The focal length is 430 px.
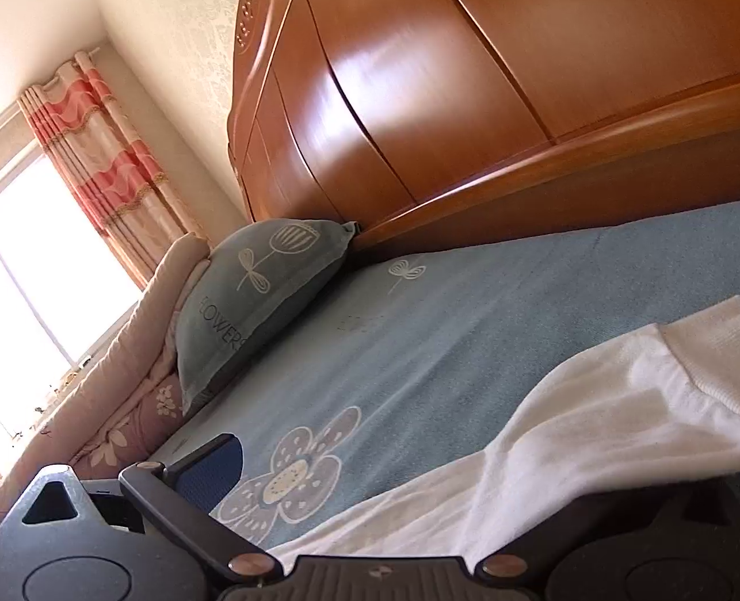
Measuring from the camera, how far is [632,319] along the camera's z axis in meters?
0.183

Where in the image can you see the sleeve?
[597,424]

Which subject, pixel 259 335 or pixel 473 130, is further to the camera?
pixel 259 335

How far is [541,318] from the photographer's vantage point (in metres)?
0.248

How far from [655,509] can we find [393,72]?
462 mm

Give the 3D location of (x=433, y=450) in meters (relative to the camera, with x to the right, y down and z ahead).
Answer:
(0.033, 0.078, 0.214)

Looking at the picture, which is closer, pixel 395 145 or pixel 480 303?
pixel 480 303

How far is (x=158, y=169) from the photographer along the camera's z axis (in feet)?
7.197

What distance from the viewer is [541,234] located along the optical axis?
0.380 meters

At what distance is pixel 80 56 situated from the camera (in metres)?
1.978

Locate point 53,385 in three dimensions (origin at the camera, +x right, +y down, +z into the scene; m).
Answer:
(-1.979, 0.473, 2.096)

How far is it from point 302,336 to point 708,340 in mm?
602

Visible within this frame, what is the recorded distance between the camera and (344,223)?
0.813 m

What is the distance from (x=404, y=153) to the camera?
1.673 ft

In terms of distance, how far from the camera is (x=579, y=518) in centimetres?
6.6

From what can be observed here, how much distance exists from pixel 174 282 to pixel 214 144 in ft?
4.443

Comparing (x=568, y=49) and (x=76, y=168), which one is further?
(x=76, y=168)

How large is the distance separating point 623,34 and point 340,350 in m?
0.415
